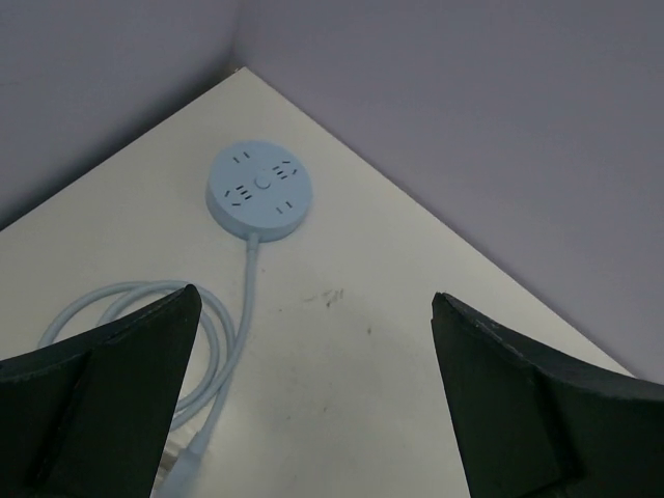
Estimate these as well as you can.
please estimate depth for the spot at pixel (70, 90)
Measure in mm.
308 millimetres.
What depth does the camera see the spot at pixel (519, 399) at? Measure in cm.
8.1 centimetres.
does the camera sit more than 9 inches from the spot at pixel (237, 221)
Yes.
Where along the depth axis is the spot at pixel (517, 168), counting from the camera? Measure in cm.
39.9 centimetres.
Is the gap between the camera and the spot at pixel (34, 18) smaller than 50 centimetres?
Yes.
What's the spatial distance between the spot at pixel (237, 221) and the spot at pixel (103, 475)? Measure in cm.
29.4 centimetres.
